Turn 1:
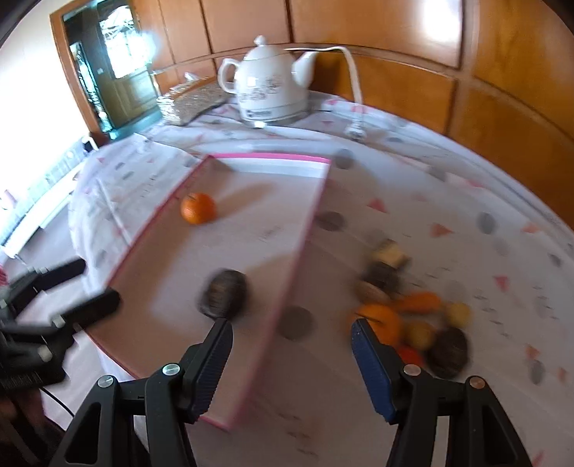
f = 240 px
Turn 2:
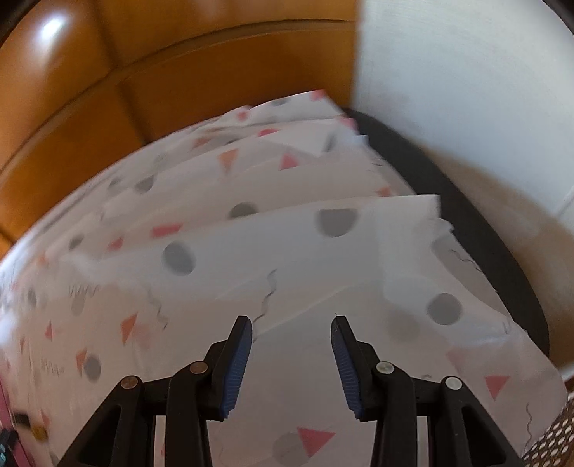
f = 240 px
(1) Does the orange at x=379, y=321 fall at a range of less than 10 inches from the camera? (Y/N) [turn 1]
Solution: Y
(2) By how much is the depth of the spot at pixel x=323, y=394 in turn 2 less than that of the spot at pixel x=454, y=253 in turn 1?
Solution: 3.0 inches
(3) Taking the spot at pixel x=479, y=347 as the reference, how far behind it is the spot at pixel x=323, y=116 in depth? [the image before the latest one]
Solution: 12.2 inches
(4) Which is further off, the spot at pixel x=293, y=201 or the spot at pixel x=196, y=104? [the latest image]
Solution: The spot at pixel x=196, y=104
